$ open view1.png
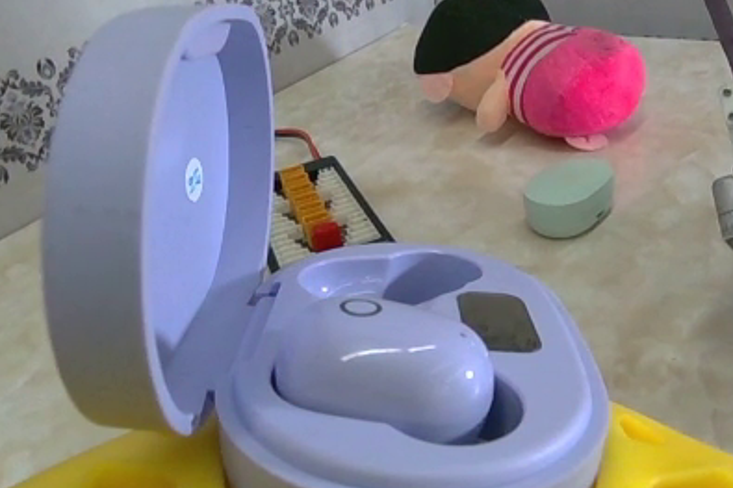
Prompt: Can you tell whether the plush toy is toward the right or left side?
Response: right

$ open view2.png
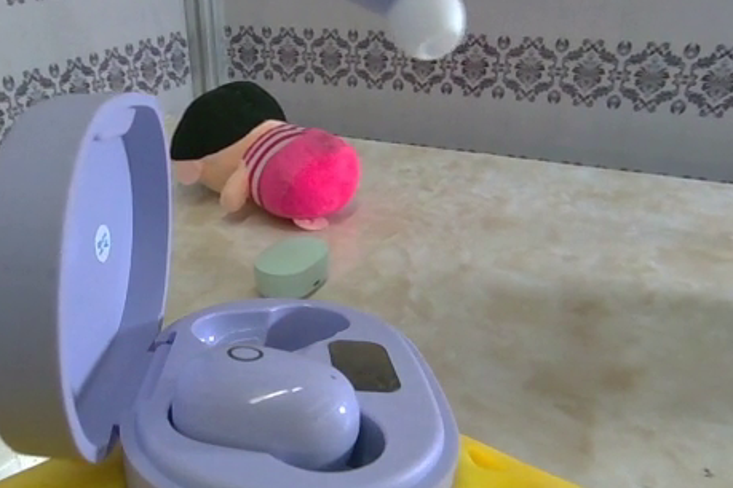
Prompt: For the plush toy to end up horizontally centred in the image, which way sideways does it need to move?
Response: right

